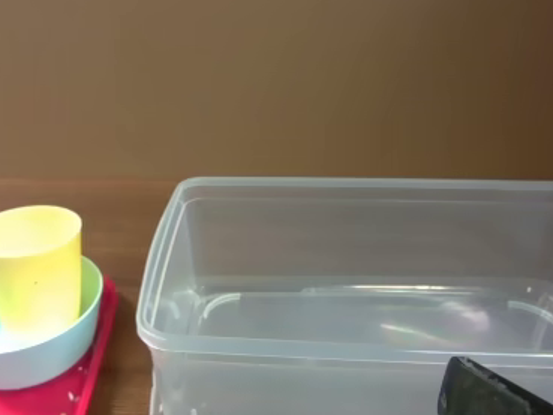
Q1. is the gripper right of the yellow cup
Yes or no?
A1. yes

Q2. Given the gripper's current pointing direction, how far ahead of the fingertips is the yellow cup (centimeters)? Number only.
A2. 22.6

